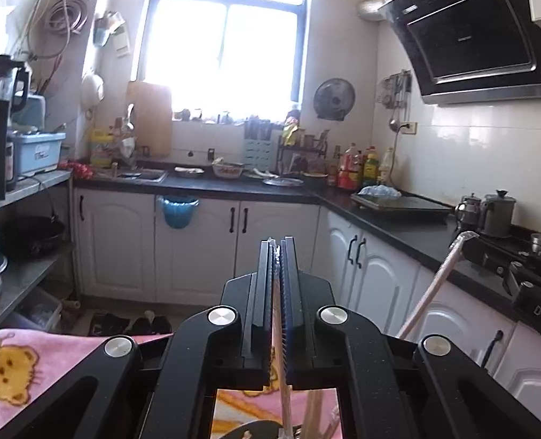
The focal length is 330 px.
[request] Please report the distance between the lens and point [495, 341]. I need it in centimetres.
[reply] 58.4 centimetres
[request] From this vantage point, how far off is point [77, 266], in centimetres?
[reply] 145.7 centimetres
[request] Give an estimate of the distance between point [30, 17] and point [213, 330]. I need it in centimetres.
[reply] 185.1 centimetres
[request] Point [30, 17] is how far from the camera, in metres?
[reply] 1.079 metres
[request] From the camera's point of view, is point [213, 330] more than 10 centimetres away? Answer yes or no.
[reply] no
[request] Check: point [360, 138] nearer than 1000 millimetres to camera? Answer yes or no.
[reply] no
